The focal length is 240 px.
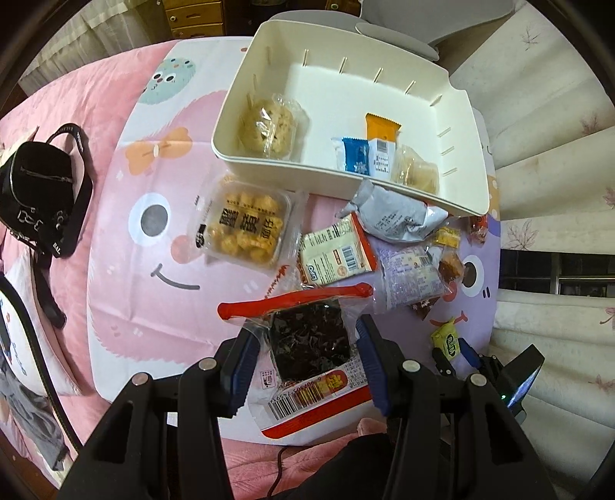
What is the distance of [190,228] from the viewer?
10.26 inches

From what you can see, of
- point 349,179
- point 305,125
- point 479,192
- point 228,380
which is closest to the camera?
point 228,380

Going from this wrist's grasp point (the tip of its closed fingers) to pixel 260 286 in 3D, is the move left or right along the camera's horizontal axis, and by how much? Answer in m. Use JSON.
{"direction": "left", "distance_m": 0.054}

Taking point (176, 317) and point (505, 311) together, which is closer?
point (176, 317)

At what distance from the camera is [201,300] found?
26.0 cm

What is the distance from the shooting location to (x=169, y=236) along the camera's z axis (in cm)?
25.6

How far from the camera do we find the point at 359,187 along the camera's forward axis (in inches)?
8.18

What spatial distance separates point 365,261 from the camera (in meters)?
0.27

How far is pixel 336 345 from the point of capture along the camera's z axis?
10.5 centimetres

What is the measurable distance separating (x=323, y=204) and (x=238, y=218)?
110 millimetres

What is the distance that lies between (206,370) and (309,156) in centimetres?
27.4

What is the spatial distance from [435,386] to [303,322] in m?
0.07

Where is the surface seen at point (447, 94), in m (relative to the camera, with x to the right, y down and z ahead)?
(0.239, -0.281, 0.270)

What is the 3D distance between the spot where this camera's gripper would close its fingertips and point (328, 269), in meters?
0.14

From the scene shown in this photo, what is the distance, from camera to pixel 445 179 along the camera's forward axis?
30.5 cm

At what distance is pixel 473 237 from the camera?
0.30 m

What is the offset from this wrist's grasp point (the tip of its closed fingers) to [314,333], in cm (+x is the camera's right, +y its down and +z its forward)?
(0.4, -0.1, -2.3)

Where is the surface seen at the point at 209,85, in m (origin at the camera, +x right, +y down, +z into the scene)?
(-0.149, -0.268, 0.267)

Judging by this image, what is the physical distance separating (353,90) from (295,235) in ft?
0.85

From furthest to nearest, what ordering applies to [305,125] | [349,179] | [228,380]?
[305,125] > [349,179] > [228,380]

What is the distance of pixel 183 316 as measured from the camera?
0.838ft

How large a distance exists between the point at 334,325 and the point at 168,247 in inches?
9.38

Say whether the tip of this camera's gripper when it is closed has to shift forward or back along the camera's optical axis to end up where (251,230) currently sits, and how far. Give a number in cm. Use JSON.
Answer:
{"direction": "forward", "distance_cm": 9.7}

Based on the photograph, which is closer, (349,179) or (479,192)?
(349,179)

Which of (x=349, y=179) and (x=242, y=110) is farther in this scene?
(x=242, y=110)

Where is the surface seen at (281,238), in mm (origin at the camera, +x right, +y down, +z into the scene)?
(-25, -22, 238)

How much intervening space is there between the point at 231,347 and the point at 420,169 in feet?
0.90
